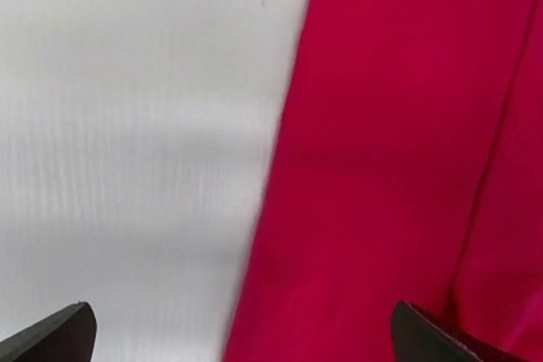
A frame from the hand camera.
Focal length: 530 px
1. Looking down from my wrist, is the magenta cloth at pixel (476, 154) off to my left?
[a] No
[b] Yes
[a] No
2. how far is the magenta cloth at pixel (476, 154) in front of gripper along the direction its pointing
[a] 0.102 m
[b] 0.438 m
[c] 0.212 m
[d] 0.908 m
[a] 0.102 m
